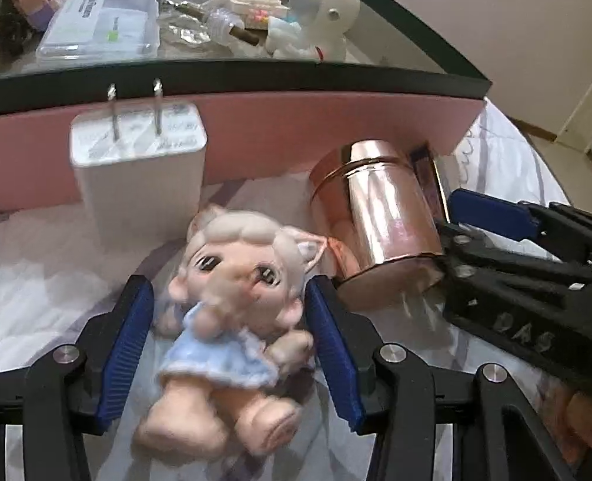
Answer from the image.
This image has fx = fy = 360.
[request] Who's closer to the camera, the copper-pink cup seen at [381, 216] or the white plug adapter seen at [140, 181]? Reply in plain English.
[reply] Of the copper-pink cup seen at [381, 216] and the white plug adapter seen at [140, 181], the camera is closer to the white plug adapter.
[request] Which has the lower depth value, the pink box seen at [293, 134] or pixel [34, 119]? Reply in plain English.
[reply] Comparing how far the pink box seen at [293, 134] and pixel [34, 119] are from the camera, the nearer is pixel [34, 119].
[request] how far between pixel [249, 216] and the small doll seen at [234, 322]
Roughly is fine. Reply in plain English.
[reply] The real-world distance between pixel [249, 216] and the small doll seen at [234, 322] is approximately 33 mm.
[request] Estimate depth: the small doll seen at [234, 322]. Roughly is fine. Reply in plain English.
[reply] Relative to the camera, the small doll seen at [234, 322] sits at a depth of 91 mm.
